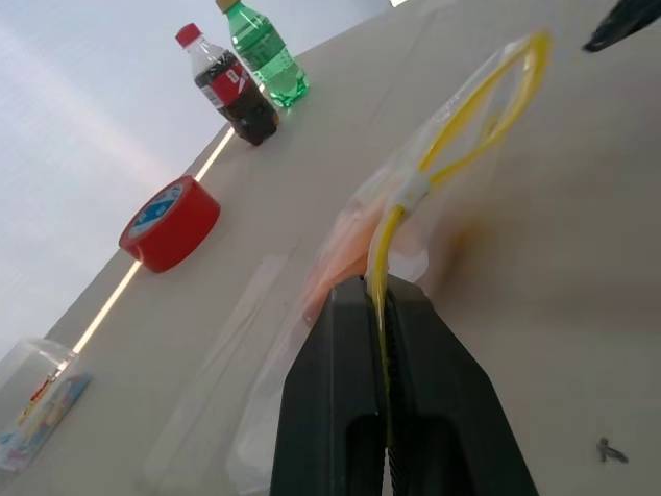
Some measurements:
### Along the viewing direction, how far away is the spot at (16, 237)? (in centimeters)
Roughly 66.2 cm.

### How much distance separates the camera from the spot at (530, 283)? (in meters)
Roughly 0.180 m.

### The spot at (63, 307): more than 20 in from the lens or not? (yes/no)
Yes.

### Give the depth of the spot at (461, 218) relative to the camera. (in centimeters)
Roughly 23.1 cm.

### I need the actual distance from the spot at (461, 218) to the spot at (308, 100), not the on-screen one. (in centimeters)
Roughly 37.5 cm.

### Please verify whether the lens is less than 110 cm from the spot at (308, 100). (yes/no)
Yes.

